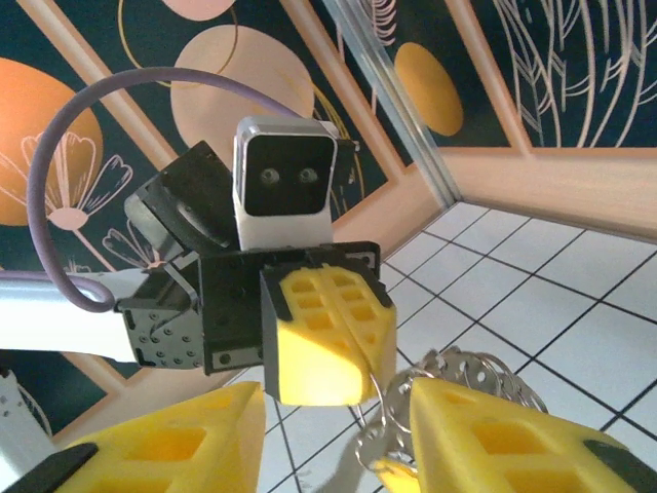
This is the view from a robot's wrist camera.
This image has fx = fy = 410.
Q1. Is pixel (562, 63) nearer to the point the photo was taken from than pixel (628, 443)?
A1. no

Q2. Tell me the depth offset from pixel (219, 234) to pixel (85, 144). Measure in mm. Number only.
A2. 420

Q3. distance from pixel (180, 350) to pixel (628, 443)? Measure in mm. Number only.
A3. 361

